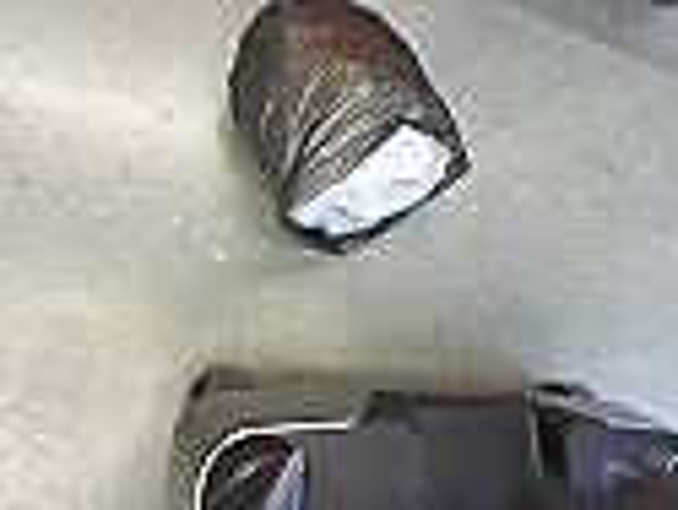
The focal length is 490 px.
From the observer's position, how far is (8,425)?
668 mm

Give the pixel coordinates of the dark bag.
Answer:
(317,105)

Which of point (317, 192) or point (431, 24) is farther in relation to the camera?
point (431, 24)

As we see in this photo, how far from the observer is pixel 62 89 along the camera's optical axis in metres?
0.71

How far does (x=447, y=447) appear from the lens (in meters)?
0.58

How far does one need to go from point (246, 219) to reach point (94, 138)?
0.24 meters

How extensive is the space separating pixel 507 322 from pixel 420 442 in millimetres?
452

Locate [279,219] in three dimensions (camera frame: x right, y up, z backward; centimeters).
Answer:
(-9.2, 5.5, -78.0)

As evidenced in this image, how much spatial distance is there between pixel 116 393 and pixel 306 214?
0.36 metres

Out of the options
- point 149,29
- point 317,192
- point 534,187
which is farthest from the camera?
point 534,187

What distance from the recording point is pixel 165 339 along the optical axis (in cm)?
72.1

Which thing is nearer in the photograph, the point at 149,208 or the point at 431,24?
the point at 149,208

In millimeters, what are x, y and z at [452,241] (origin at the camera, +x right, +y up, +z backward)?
(208, 25, -886)

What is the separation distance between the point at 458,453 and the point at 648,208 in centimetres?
81.6

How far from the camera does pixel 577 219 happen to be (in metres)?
1.00

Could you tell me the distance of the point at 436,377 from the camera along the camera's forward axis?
846 mm

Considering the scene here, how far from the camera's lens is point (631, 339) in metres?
1.02

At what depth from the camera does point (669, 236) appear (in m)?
1.09
